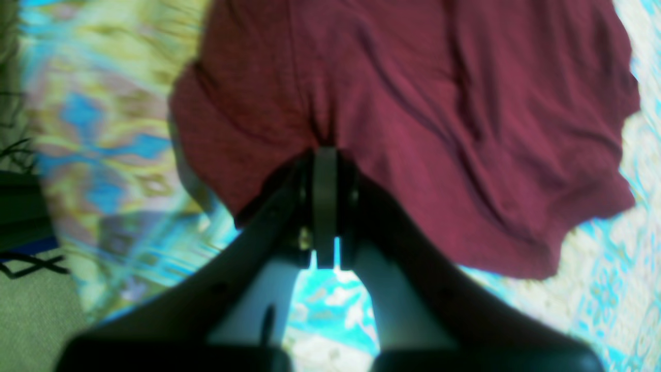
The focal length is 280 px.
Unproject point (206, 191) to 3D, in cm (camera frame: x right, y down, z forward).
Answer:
(-6.7, 0.3, 15.4)

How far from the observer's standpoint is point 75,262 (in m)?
0.138

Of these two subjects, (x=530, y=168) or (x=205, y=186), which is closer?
(x=205, y=186)

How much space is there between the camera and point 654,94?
30.5 cm

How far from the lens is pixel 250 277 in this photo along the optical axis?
0.060 m

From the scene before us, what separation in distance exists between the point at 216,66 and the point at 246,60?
1.6 centimetres

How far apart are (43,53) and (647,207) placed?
523mm

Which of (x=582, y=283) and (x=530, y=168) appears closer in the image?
(x=530, y=168)

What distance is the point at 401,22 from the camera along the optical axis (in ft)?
0.603

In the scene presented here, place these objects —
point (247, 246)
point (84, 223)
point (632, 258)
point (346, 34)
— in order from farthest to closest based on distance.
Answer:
point (632, 258), point (346, 34), point (84, 223), point (247, 246)

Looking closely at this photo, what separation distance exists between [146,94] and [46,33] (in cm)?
4.9

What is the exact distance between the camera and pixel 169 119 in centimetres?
15.1

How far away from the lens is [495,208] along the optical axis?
0.202 metres

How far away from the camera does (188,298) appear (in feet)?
0.175

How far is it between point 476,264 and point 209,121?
19.9 centimetres

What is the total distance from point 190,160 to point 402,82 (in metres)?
0.132

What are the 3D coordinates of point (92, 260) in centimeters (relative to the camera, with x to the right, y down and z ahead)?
(-11.9, 3.7, 14.0)

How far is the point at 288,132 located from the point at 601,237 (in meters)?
0.327

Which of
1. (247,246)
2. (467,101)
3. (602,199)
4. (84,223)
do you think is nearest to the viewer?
(247,246)

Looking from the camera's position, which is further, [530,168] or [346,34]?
[530,168]

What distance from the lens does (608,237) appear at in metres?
0.283

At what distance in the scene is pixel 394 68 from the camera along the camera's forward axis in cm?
17.3

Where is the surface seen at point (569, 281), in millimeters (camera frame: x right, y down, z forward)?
(227, 90, 265)
